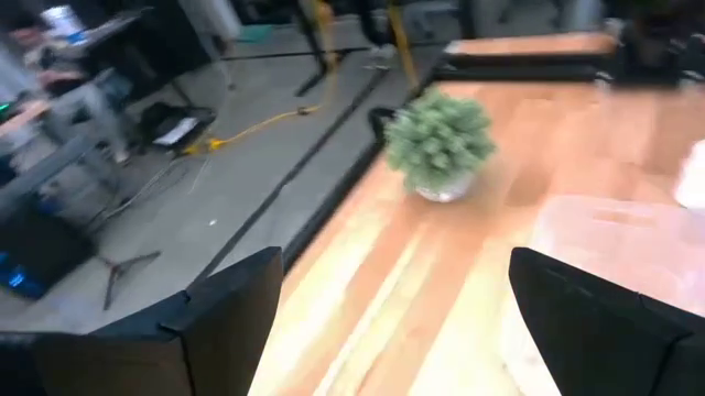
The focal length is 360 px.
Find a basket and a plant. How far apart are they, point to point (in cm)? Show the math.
Basket: at (628, 238), depth ≈ 40.6 cm
Plant: at (442, 143), depth ≈ 45.6 cm
Gap in the image plane ≈ 23.4 cm
Depth gap = 45.6 − 40.6 = 5.0 cm
Total distance = √(gap in the image plane² + depth gap²) = √(23.4² + 5.0²) = 23.9 cm
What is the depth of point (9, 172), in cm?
267.1
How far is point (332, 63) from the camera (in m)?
3.509
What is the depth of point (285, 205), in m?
2.175
